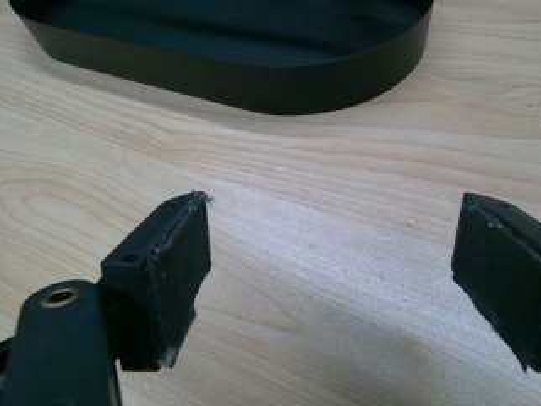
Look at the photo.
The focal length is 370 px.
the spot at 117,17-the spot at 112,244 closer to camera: the spot at 112,244
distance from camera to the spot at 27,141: 21.7 centimetres
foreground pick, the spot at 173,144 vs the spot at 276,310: the spot at 276,310
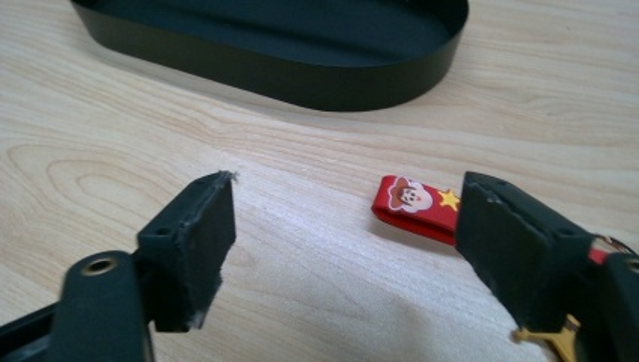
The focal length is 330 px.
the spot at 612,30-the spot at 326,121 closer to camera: the spot at 326,121
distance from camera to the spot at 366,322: 11.9 centimetres
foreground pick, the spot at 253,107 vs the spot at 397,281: the spot at 397,281
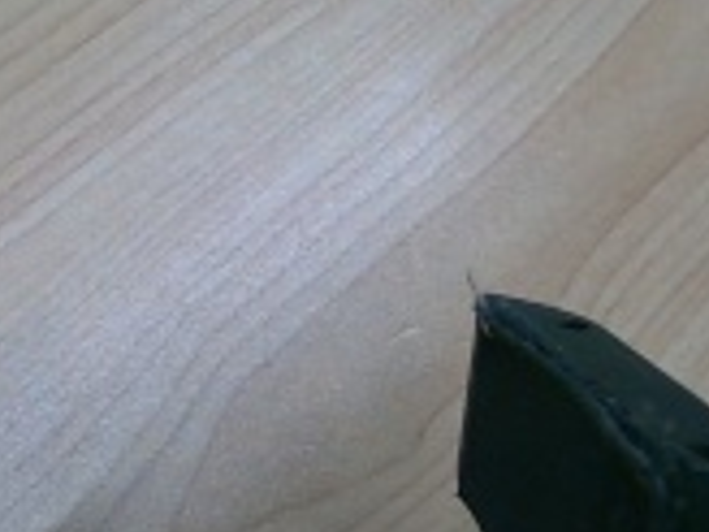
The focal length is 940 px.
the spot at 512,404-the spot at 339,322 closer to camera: the spot at 512,404
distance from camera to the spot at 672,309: 14.5 centimetres
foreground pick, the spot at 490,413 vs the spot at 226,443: the spot at 490,413
